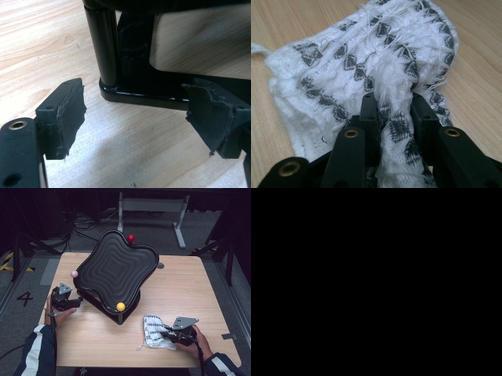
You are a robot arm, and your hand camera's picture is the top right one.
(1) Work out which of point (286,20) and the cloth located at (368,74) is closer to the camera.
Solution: The cloth located at (368,74)
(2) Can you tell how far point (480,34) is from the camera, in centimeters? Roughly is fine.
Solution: 16 centimeters
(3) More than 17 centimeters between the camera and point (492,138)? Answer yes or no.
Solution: No
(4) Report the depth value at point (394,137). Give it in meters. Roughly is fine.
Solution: 0.07 meters
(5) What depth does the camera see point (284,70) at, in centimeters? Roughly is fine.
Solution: 10 centimeters
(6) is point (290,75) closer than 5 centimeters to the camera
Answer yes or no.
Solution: No
